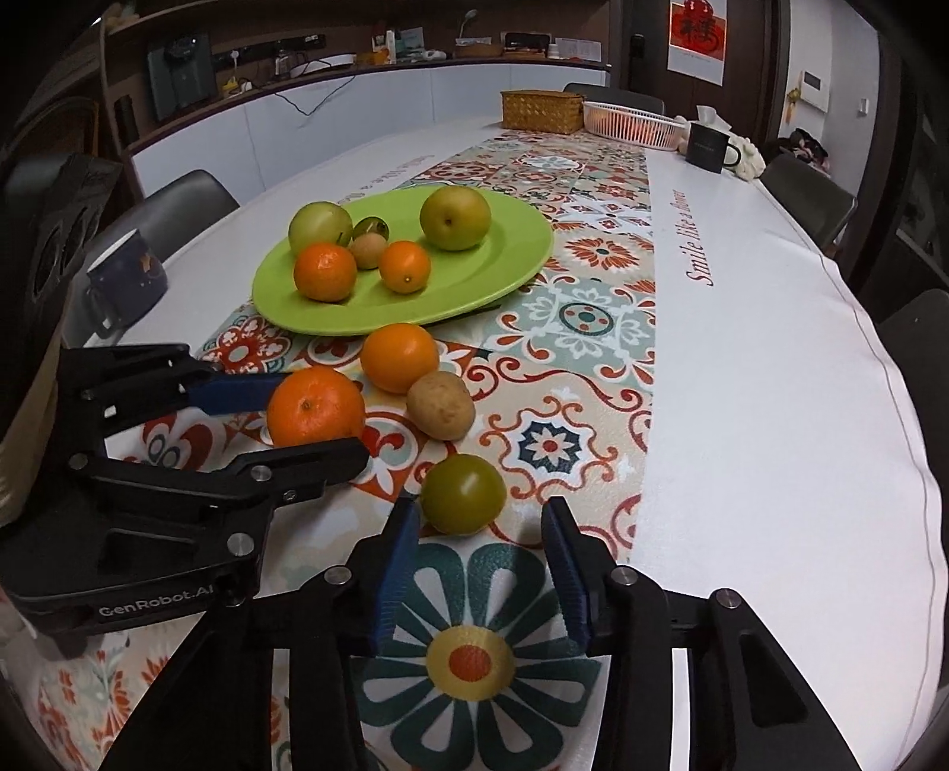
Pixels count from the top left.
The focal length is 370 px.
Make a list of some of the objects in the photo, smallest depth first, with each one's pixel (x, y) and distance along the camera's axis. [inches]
green round fruit: [461, 494]; 4.5 in
brown round fruit: [439, 402]; 5.4 in
green round fruit: [454, 218]; 8.5 in
green round fruit: [322, 222]; 8.6 in
brown round fruit: [367, 248]; 8.7 in
green plate: [518, 241]; 9.1 in
green round fruit: [369, 224]; 9.3 in
black mug: [707, 147]; 18.9 in
white plastic basket: [646, 129]; 21.8 in
woven brown basket: [542, 111]; 22.9 in

